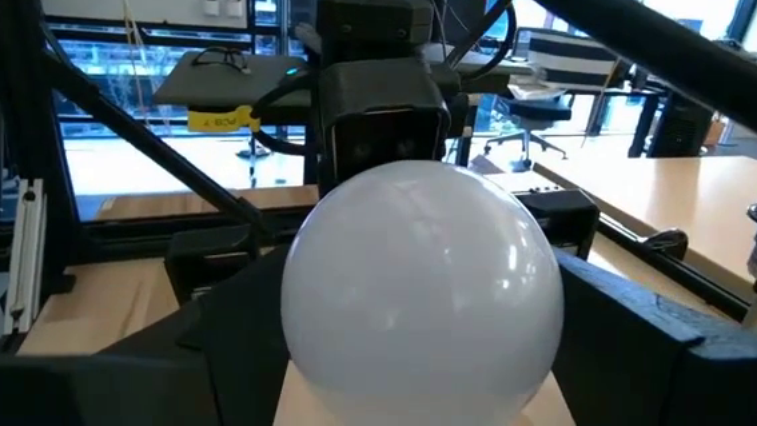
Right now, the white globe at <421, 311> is 3.7 cm from the gripper tips.
